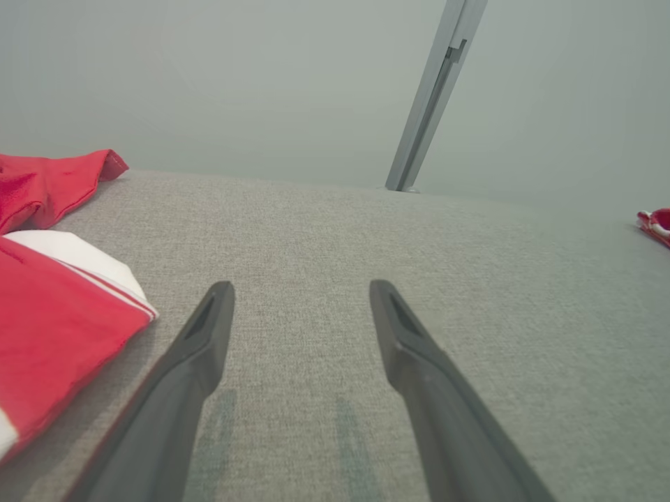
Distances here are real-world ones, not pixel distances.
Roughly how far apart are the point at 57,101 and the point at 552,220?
26.62 inches

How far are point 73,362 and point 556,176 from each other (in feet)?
2.978

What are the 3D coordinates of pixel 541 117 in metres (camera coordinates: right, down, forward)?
(0.396, -0.257, 0.678)

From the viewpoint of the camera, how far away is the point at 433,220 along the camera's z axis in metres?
0.311

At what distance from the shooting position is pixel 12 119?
18.36 inches

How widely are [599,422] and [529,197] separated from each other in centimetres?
74.2

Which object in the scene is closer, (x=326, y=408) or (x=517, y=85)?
(x=326, y=408)

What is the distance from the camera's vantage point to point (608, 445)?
15.4 centimetres

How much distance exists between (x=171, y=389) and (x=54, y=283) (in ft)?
0.311

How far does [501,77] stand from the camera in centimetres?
61.4

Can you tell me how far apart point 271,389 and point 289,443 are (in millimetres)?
22

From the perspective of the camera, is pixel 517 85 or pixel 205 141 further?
pixel 517 85

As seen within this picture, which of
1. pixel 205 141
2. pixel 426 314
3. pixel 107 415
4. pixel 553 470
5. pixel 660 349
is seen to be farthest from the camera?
pixel 205 141

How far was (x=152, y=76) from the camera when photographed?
1.576ft

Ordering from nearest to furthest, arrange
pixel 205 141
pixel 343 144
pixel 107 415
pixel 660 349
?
pixel 107 415 → pixel 660 349 → pixel 205 141 → pixel 343 144

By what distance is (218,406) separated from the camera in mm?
129

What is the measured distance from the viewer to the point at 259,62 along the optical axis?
0.505 m

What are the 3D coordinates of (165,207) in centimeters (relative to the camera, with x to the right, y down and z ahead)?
(-12.2, -3.1, 24.0)

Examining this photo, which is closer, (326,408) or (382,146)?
(326,408)

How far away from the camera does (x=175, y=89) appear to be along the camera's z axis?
50.0 cm

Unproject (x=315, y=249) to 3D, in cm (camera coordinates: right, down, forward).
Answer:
(-1.3, -0.1, 22.6)

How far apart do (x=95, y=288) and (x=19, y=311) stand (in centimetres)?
2.6

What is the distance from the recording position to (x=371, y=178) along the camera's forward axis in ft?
2.225
